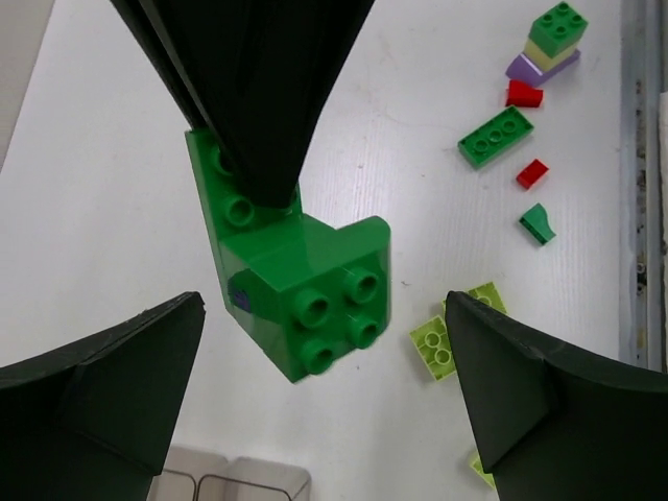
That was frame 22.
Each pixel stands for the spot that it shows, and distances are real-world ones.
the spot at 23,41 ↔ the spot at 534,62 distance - 24.1 in
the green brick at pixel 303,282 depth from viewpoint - 3.9 in
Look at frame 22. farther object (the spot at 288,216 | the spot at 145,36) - the spot at 288,216
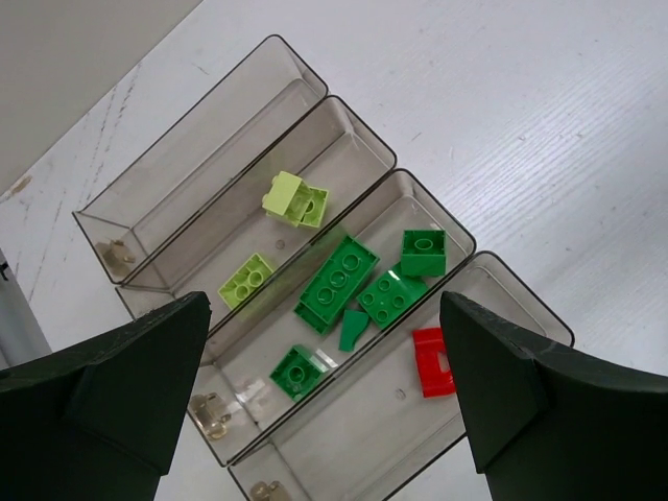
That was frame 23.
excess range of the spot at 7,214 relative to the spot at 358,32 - 2.8 in
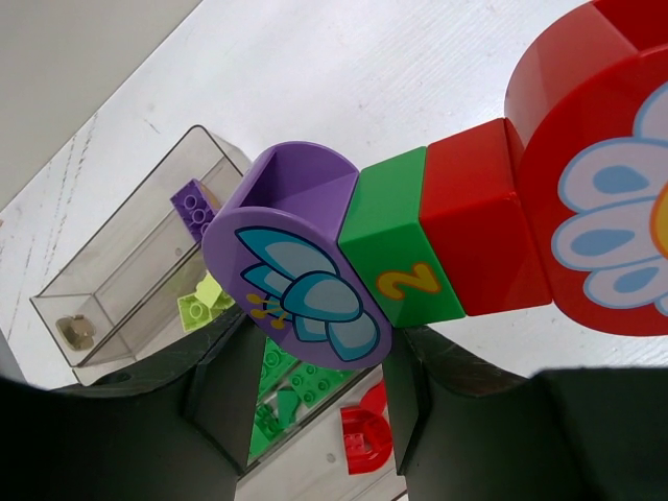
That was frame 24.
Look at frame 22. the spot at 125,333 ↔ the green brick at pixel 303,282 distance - 1.9 in
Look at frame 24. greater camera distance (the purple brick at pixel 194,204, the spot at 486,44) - the purple brick at pixel 194,204
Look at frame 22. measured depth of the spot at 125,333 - 4.1 in
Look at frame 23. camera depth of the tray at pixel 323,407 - 12.8 in
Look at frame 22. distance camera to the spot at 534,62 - 15.0 in
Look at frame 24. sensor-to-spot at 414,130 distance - 13.3 in
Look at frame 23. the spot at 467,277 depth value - 12.3 in
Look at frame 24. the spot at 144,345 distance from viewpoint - 15.8 in
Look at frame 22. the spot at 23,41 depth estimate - 20.5 in
